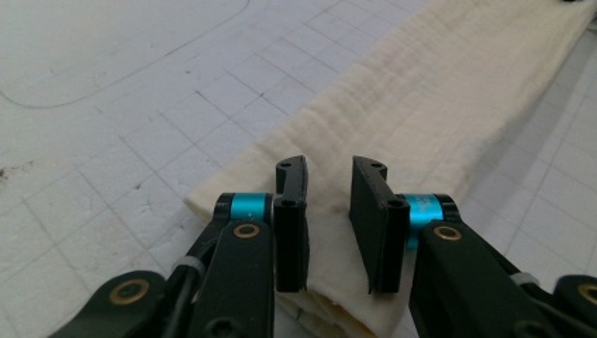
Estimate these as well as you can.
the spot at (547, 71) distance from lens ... 17 cm
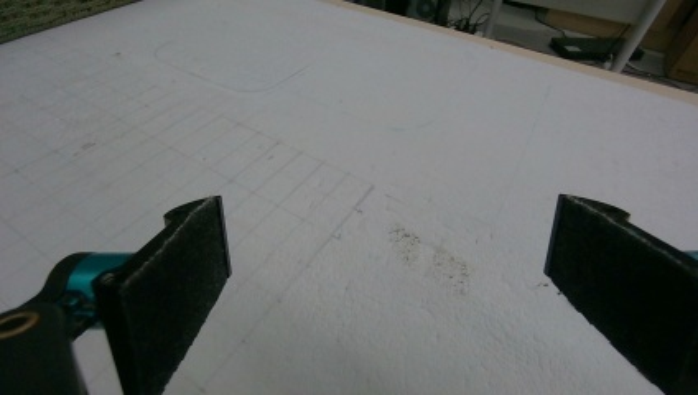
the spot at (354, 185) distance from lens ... 23 cm
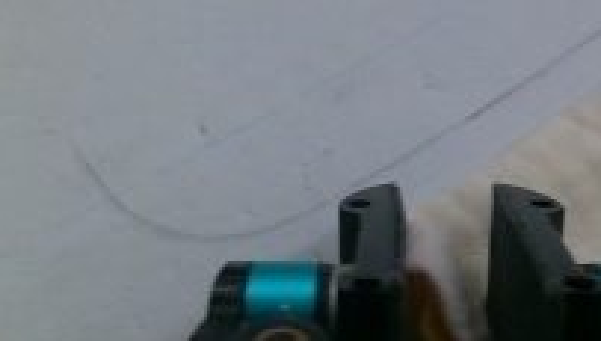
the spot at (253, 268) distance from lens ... 8 cm
